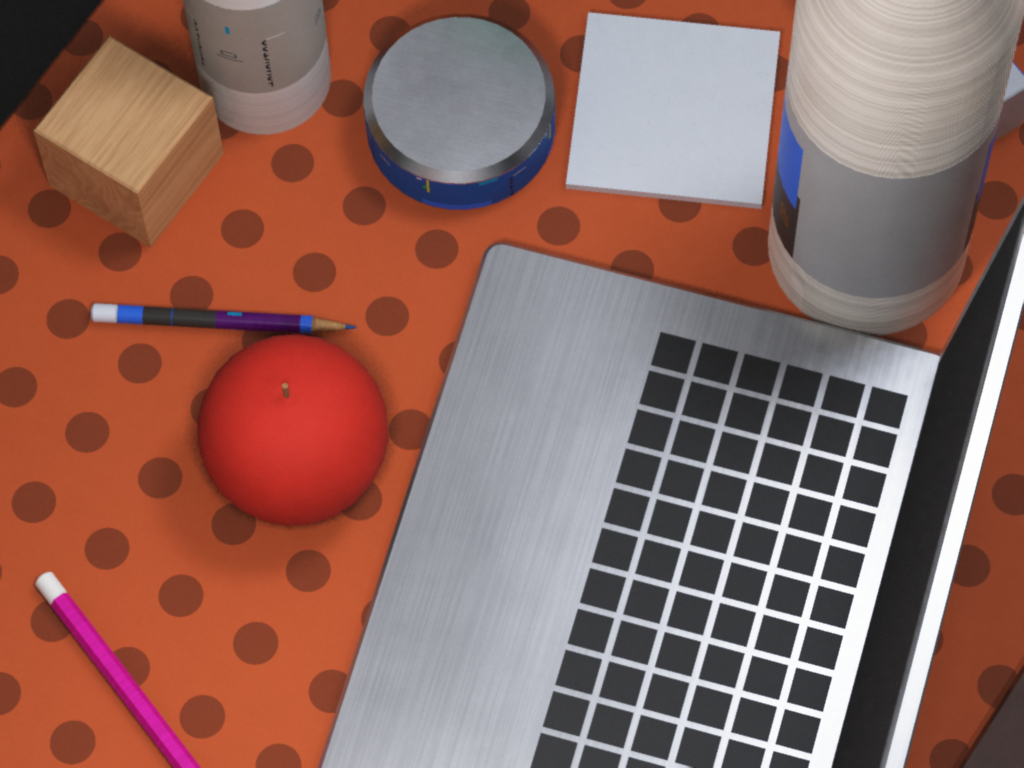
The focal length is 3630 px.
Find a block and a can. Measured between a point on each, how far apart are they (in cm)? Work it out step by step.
Block: at (129, 141), depth ≈ 157.4 cm
Can: at (459, 111), depth ≈ 160.1 cm
Offset in the image plane ≈ 14.4 cm
Depth offset = 160.1 - 157.4 = 2.7 cm
Distance = √(offset in the image plane² + depth offset²) = √(14.4² + 2.7²) = 14.7 cm
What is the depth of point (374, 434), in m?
1.52
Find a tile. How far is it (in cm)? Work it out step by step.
Pixel: (673, 110)
Edges: (577, 100), (770, 120)
Size in the image = √((770 - 577)² + (120 - 100)²) = 194 px
Physical size ≈ 8.7 cm
Depth = focal length × physical size / size in the image = 3630 × 8.7 / 194 = 162.8 cm
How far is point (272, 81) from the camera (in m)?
1.59
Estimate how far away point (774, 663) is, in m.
1.52
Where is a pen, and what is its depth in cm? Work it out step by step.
Pixel: (213, 319)
Edges: (91, 312), (356, 327)
Size in the image = √((356 - 91)² + (327 - 312)²) = 265 px
Physical size ≈ 11.7 cm
Depth = focal length × physical size / size in the image = 3630 × 11.7 / 265 = 160.3 cm
